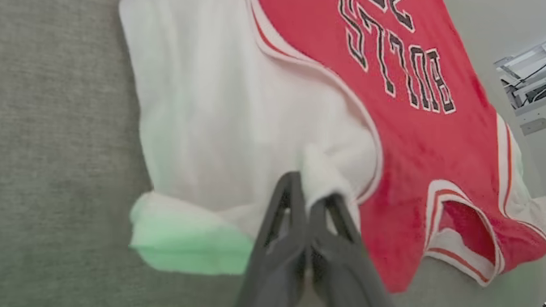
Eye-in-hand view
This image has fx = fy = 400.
Q: Does the point at [30, 240] appear deeper in the image than the point at [519, 270]?
A: nope
Q: Which has the lower depth value, the point at [140, 86] or the point at [445, 224]?
A: the point at [140, 86]
Q: So is the point at [82, 212] further from the camera than 7 cm, would you say?
A: yep
Q: Using depth, how far is the point at [30, 240] from the point at [145, 119], in cm? Round it.
A: 5 cm
Q: Is the point at [191, 14] more than 6 cm from where the picture was taken?
A: yep
Q: how far is it the point at [191, 14] to the point at [445, 224]
(in cm) Round it.
A: 21 cm
Q: Tell me the distance between the camera and the point at [145, 119]. (in cm) Round it.
A: 14 cm
